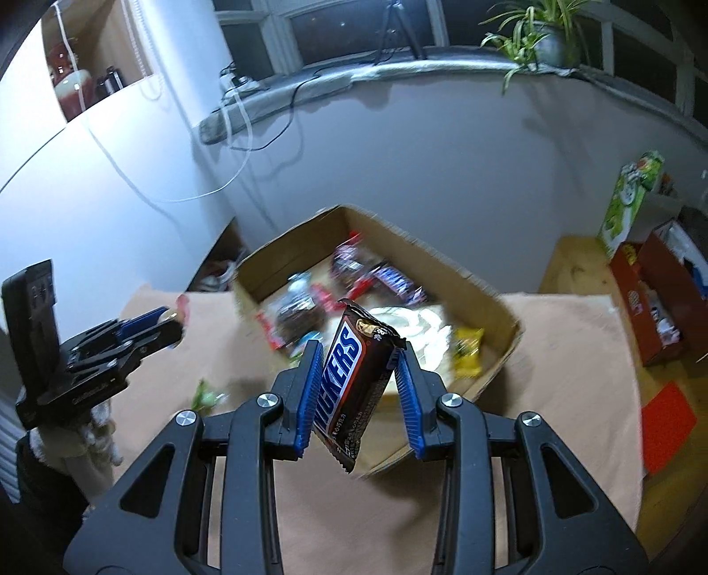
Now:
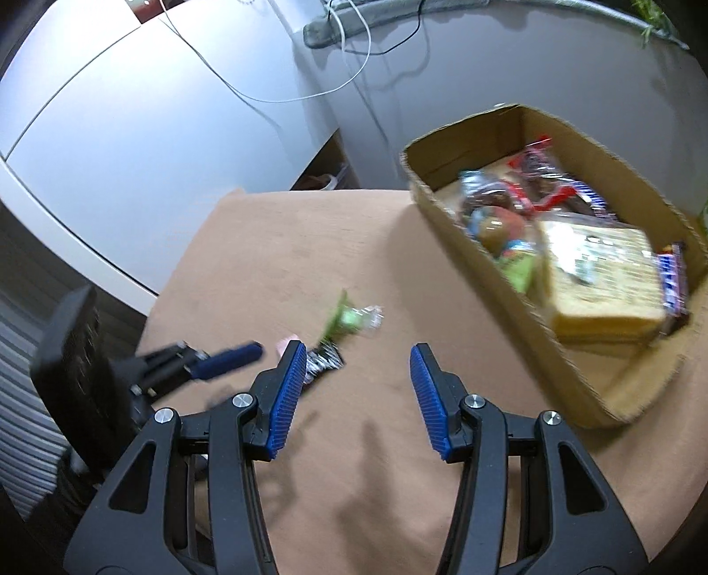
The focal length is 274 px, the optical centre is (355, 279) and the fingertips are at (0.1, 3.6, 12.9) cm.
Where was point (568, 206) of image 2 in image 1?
[377, 292]
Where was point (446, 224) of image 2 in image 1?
[261, 334]
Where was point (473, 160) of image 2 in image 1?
[303, 262]
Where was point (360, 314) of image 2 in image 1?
[212, 397]
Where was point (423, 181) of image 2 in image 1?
[250, 294]
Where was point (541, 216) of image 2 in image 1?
[338, 311]
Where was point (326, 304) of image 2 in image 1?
[193, 388]
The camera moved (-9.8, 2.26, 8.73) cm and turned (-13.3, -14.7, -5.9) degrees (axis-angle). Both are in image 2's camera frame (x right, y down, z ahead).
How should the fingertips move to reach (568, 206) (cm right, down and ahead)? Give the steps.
Same point in image 1: (377, 292)
Lens distortion: too large to triangulate
Depth by eye ≈ 19.1 cm
Right of the camera ≈ 19.9 cm
Down from the camera ≈ -6.8 cm
Offset = (right, down, depth) − fingertips = (19.9, -6.8, 19.1) − (0.1, 3.6, 12.9) = (19.8, -10.4, 6.2) cm
Between the fingers? no
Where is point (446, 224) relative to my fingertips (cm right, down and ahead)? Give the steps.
Same point in image 1: (261, 334)
Lens distortion: too large to triangulate
Depth by eye ≈ 19.0 cm
Right of the camera ≈ 6.6 cm
Down from the camera ≈ -4.0 cm
Offset = (right, down, depth) − fingertips = (6.6, -4.0, 19.0) − (0.1, 3.6, 12.9) = (6.5, -7.6, 6.1) cm
Between the fingers? no
